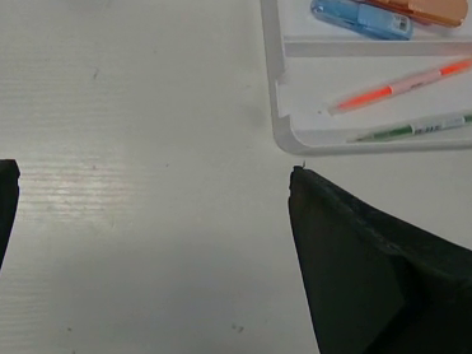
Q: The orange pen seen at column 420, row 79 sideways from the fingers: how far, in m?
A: right by 0.209
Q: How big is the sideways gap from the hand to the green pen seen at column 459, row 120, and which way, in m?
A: right by 0.242
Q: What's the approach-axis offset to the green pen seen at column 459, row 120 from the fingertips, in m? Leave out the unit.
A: 0.178
